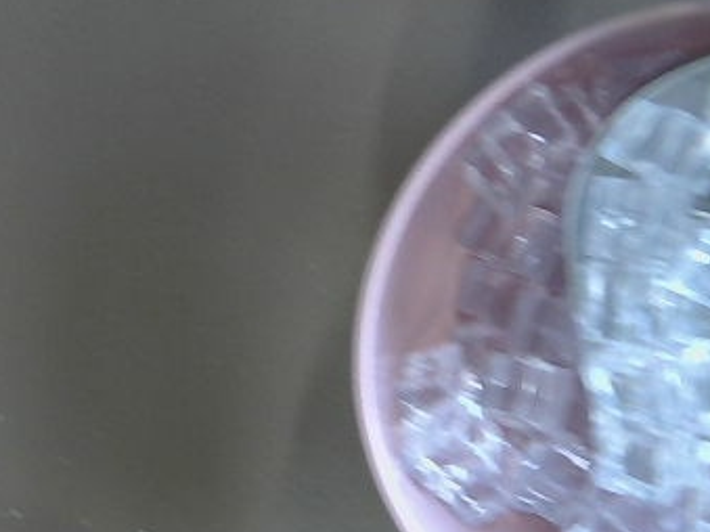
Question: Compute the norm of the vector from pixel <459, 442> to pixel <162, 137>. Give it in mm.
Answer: 156 millimeters

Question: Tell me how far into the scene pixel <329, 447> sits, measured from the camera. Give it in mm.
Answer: 374 millimeters

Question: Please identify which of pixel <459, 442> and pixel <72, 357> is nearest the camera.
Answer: Pixel <459, 442>

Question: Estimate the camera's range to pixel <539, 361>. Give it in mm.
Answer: 320 millimeters

